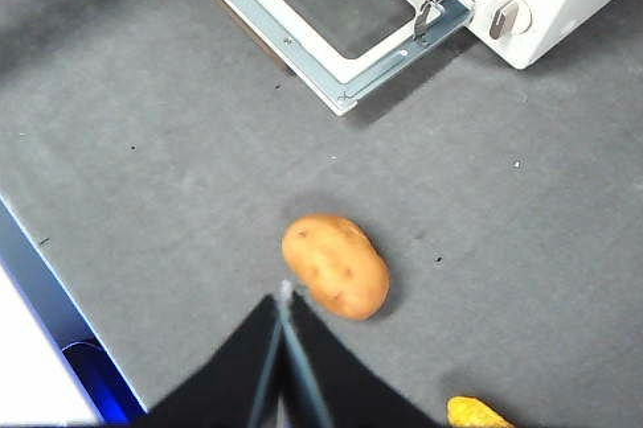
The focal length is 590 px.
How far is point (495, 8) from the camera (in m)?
0.500
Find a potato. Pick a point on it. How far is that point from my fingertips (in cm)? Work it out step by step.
Where the fingertips would meet: at (289, 336), depth: about 12.3 cm
Potato: at (328, 251), depth: about 44.1 cm
Forward = object depth - fingertip depth = 44.1 - 12.3 = 31.8 cm
Right of the fingertips: about 3.2 cm
Down from the fingertips: about 1.4 cm
Total distance = sqrt(forward^2 + right^2 + down^2) = sqrt(31.8^2 + 3.2^2 + 1.4^2) = 32.0 cm
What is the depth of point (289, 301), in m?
0.125
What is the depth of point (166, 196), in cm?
51.4
